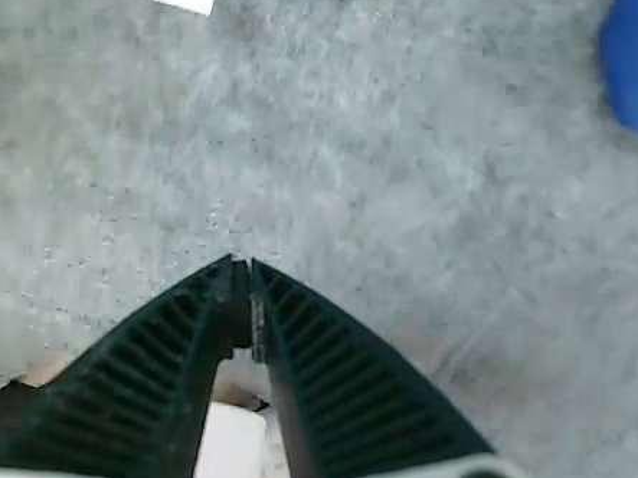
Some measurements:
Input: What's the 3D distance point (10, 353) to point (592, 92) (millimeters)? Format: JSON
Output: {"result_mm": 219}
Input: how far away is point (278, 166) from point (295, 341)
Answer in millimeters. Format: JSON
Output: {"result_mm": 98}
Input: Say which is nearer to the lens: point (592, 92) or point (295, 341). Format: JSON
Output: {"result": "point (295, 341)"}
